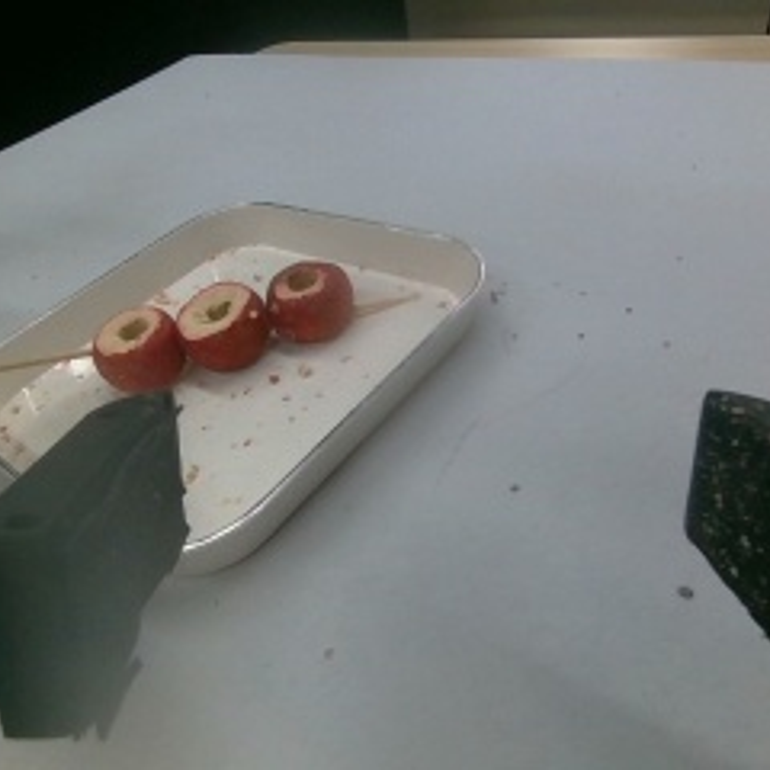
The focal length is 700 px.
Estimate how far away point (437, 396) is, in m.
0.210
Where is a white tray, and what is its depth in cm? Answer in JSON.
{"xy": [274, 421], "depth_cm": 21.2}
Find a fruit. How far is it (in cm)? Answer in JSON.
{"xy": [312, 287], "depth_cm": 22.9}
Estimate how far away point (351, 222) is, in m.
0.269
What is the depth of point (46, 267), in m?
0.346
